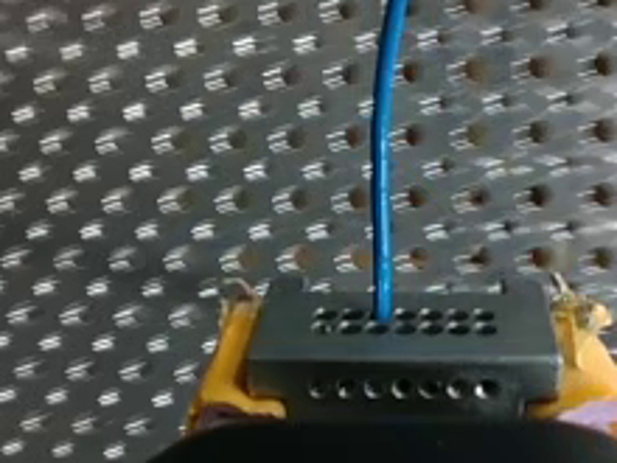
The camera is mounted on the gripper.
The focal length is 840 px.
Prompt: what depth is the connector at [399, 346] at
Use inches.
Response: 4.5in

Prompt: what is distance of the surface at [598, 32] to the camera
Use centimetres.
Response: 25.6cm

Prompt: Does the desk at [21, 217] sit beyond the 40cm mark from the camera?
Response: nope

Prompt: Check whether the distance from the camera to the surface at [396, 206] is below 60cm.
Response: yep

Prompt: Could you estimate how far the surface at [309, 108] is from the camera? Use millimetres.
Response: 284mm

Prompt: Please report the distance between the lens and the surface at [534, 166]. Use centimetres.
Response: 26.4cm

